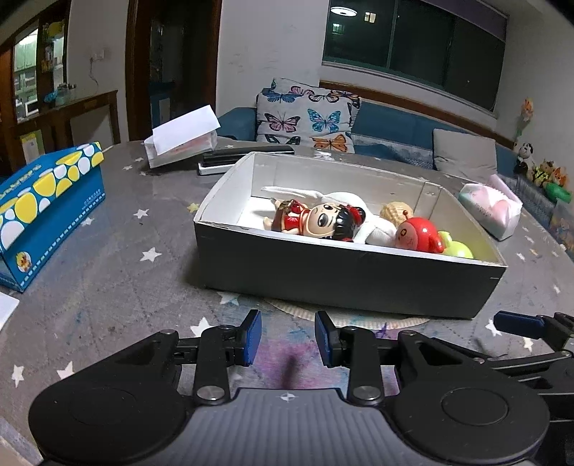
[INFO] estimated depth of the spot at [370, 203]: 37 cm
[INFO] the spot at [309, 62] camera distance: 162 cm
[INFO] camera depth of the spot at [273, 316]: 22 cm
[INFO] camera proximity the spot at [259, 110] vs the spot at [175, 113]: the spot at [259, 110]
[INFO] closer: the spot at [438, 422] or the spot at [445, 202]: the spot at [438, 422]
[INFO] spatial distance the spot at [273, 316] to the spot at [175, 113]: 376 cm
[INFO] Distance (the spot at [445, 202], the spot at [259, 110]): 155 cm
